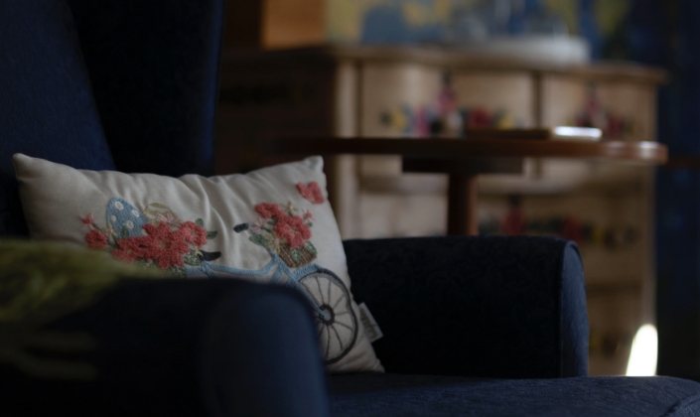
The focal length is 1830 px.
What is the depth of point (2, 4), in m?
2.57
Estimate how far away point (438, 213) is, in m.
4.42
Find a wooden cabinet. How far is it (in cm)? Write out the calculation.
Location: (450, 110)
Edges: (223, 66), (652, 220)
Apparent span = √((652 − 223)² + (220 − 66)²) = 456 px
Actual span ≈ 110.9 cm
Distance from the camera = focal length × actual span ÷ apparent span = 1830 × 110.9 ÷ 456 = 445.1 cm
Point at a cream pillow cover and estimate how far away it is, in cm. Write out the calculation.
Location: (210, 231)
Edges: (17, 172), (348, 276)
Apparent span = √((348 − 17)² + (276 − 172)²) = 347 px
Actual span ≈ 46.8 cm
Distance from the camera = focal length × actual span ÷ apparent span = 1830 × 46.8 ÷ 347 = 246.8 cm
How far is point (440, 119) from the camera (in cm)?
437.7
